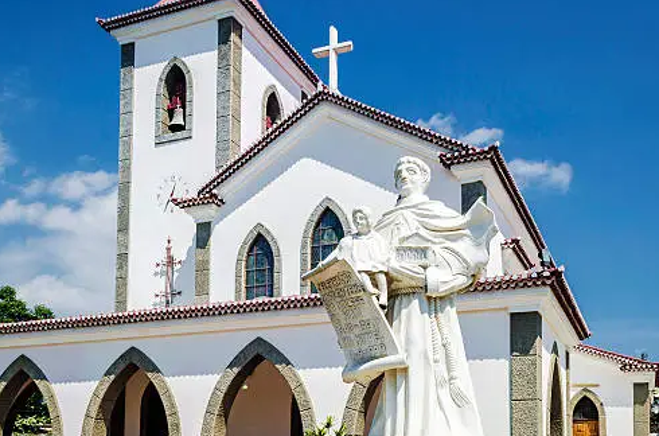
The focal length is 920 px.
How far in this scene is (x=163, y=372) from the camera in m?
19.4

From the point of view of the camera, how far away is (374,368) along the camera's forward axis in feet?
24.8

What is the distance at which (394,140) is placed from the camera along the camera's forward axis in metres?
20.4

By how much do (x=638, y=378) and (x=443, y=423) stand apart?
21.4 metres

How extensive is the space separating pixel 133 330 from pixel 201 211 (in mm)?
3647

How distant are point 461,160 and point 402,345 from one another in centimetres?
1190

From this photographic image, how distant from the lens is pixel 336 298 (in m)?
7.74

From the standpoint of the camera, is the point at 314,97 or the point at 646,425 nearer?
the point at 314,97

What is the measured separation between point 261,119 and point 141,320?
844 cm

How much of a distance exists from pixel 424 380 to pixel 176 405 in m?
12.5

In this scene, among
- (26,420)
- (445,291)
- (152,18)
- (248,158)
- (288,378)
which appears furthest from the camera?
(26,420)

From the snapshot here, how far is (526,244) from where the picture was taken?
26.0 meters

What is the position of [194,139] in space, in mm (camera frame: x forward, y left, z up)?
(24528, 3598, 2094)

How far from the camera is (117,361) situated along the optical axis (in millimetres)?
19859

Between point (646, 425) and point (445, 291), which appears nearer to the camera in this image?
point (445, 291)

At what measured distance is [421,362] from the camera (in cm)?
756

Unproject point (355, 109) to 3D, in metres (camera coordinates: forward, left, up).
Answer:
(20.59, -0.58, 2.41)

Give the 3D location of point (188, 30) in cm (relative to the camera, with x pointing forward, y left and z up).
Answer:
(2540, 387, 517)

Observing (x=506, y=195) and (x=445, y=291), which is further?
(x=506, y=195)

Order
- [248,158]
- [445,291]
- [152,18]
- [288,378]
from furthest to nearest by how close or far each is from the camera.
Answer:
[152,18] → [248,158] → [288,378] → [445,291]

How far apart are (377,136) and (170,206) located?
21.3 ft

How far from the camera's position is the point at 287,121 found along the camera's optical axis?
21.2m

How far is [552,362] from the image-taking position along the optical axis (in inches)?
708
